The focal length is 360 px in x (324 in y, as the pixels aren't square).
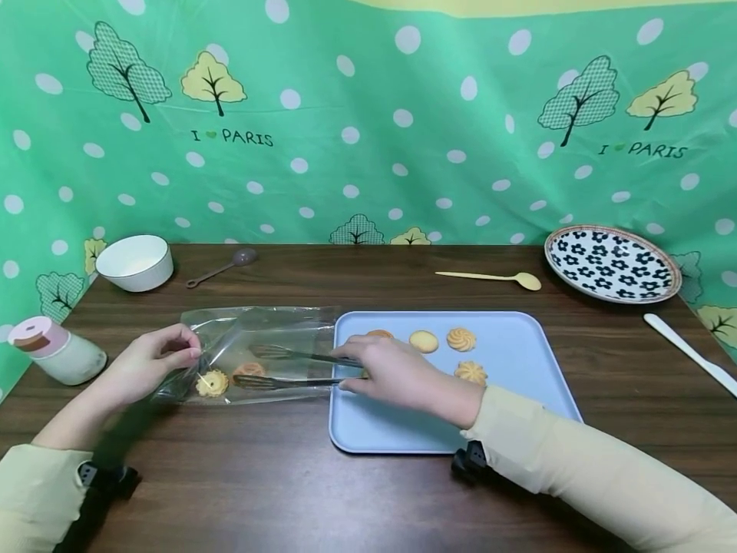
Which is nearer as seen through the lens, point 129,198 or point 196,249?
point 129,198

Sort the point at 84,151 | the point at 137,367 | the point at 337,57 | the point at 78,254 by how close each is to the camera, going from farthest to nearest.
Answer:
1. the point at 78,254
2. the point at 84,151
3. the point at 337,57
4. the point at 137,367

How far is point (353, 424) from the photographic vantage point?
0.436 meters

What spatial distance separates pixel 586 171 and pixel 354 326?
457 millimetres

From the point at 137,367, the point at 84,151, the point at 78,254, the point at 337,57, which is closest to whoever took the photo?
the point at 137,367

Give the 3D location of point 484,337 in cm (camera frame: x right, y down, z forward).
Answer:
(16.9, 9.8, 52.7)

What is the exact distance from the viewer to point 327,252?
0.687 metres

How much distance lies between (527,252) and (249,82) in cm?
56.0

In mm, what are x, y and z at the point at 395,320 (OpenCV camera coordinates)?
(42, 76, 551)

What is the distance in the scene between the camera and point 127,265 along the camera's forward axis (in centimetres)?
56.8

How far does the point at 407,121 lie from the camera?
467mm

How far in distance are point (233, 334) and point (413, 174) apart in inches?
14.89

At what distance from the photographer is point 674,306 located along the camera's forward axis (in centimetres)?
58.9

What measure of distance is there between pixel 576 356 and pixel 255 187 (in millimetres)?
564

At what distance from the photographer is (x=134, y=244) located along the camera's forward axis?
574 mm

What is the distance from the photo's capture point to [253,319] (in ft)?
1.707

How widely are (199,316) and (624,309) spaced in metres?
0.661

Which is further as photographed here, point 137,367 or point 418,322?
point 418,322

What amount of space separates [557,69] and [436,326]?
0.401m

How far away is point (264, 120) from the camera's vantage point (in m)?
0.490

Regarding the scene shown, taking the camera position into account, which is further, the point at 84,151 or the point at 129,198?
the point at 129,198

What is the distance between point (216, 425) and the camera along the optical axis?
0.443 meters

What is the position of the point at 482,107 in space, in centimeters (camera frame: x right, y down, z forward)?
(13.9, -22.9, 44.3)
